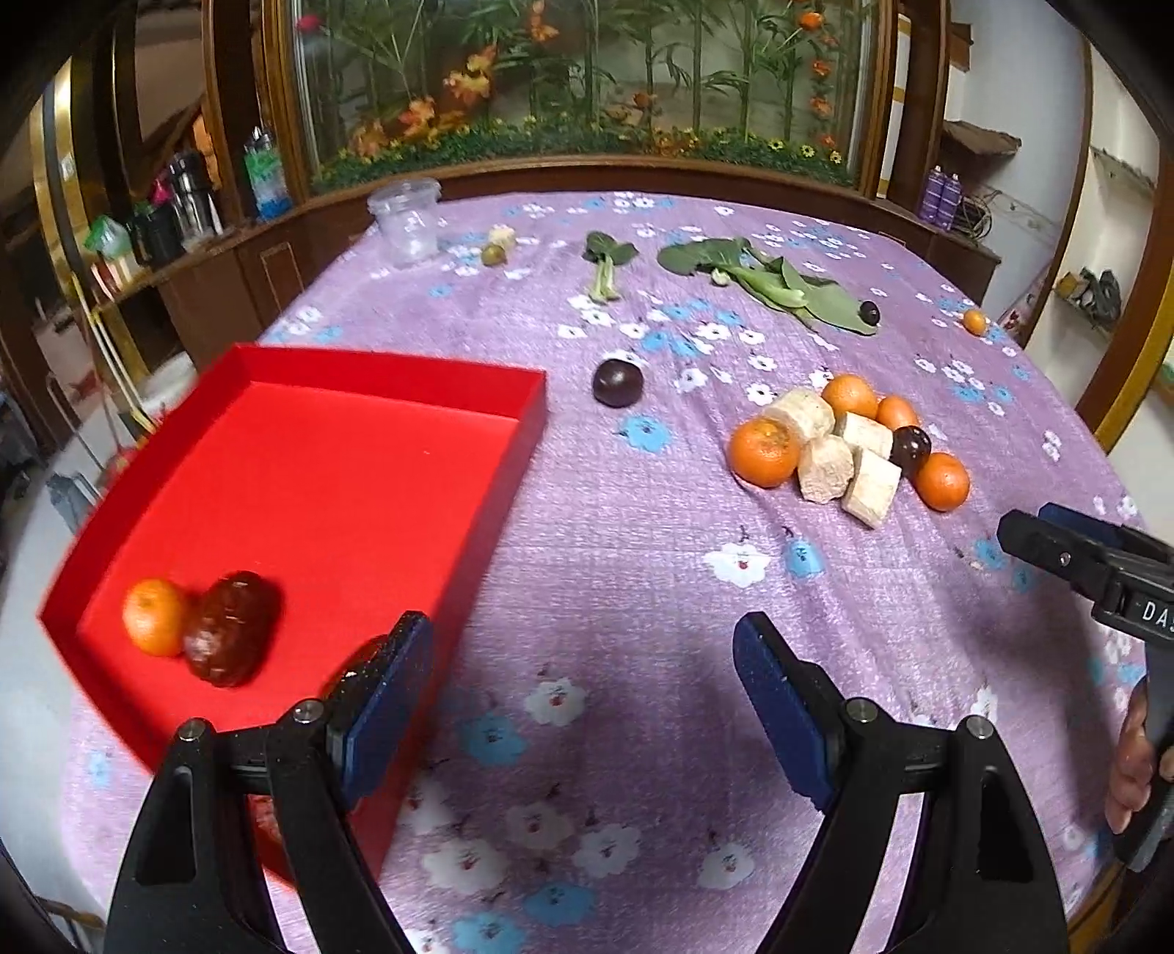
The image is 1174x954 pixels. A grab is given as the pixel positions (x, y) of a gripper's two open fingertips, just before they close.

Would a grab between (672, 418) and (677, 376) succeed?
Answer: No

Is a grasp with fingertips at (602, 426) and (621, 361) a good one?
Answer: Yes

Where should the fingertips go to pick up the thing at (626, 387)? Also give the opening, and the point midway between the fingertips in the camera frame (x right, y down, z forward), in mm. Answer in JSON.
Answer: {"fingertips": [[586, 383], [649, 402]], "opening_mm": 38, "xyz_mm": [17, -57, 247]}

